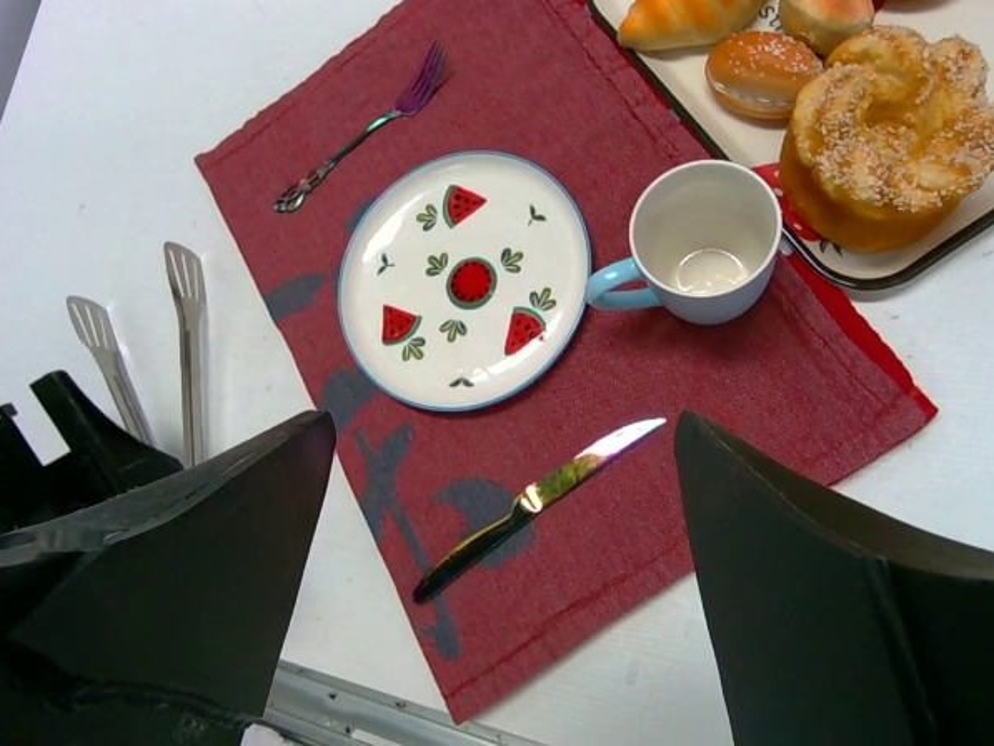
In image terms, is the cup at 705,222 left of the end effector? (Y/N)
N.
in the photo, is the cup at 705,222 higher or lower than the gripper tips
Higher.
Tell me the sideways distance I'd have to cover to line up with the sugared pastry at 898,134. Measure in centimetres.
Right 23.0 centimetres.
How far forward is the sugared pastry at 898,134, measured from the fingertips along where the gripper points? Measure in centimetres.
27.6 centimetres.
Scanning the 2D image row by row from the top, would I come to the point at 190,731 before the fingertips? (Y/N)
N.
